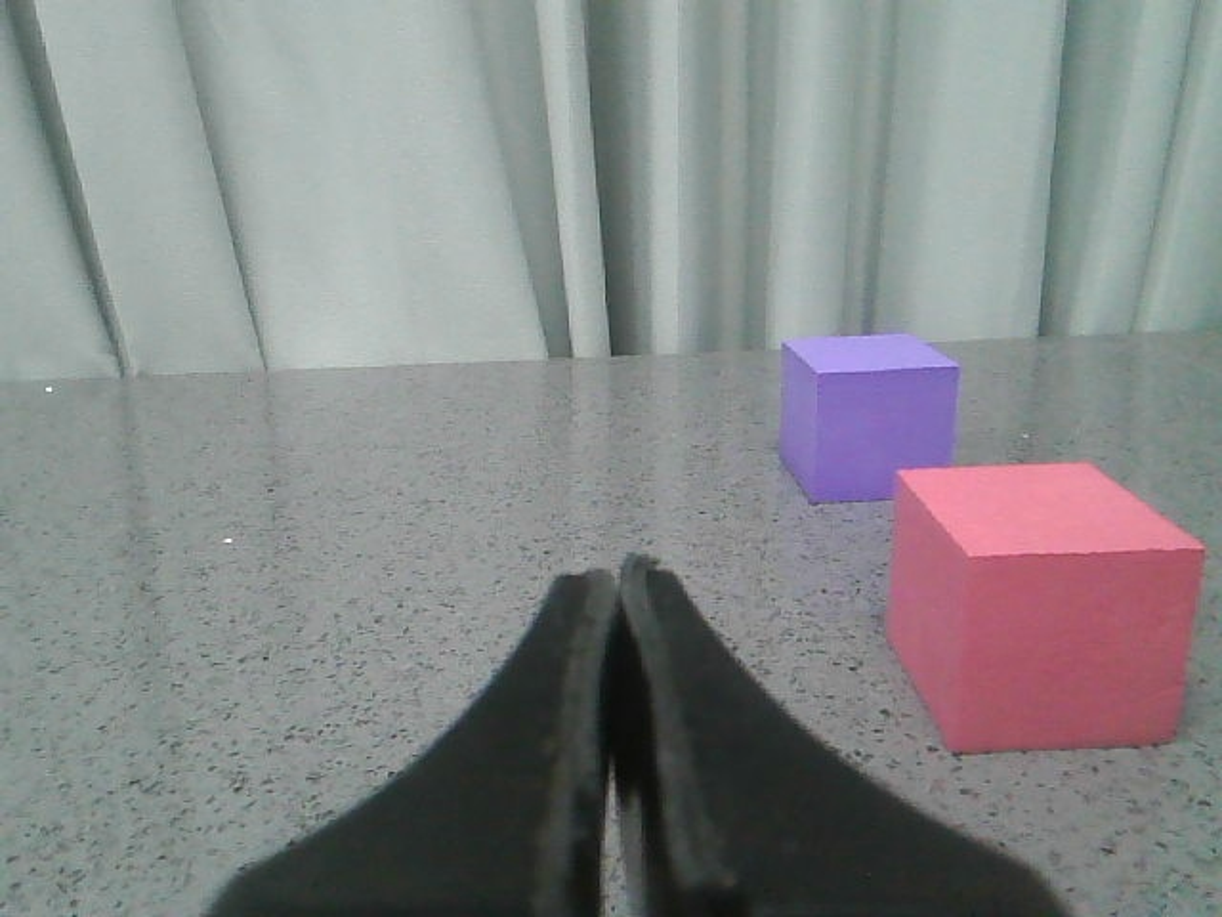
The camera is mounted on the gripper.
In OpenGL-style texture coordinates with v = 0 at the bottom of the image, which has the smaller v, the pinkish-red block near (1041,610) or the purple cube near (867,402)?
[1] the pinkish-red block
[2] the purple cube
[1] the pinkish-red block

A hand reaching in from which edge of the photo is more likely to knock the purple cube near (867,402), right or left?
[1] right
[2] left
[1] right

